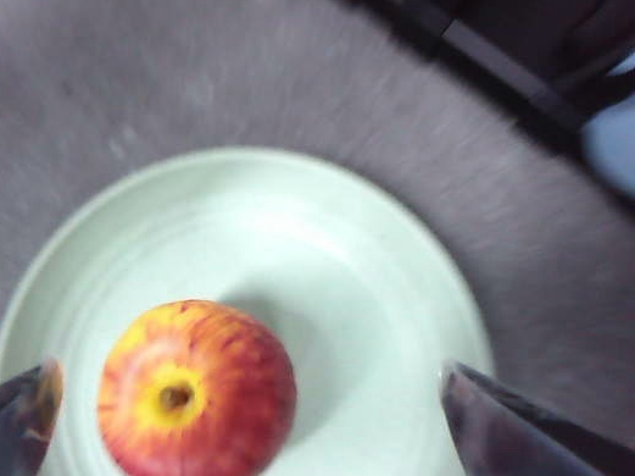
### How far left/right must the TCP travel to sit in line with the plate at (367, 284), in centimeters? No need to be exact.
5 centimeters to the right to line up with the plate at (367, 284).

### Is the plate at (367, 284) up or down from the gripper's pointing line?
To aim directly at the plate at (367, 284), the end effector must shift, in its own frame, down.

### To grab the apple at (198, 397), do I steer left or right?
Going by the photo, left.

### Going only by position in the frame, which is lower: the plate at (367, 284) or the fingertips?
The fingertips are lower in the frame.

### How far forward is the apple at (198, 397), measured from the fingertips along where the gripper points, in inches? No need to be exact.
Roughly 1 inch ahead of the tips.

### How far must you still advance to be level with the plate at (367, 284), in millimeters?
Something like 105 millimeters.

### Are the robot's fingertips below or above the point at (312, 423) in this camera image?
The robot's fingertips appear above the point at (312, 423) in the camera image.

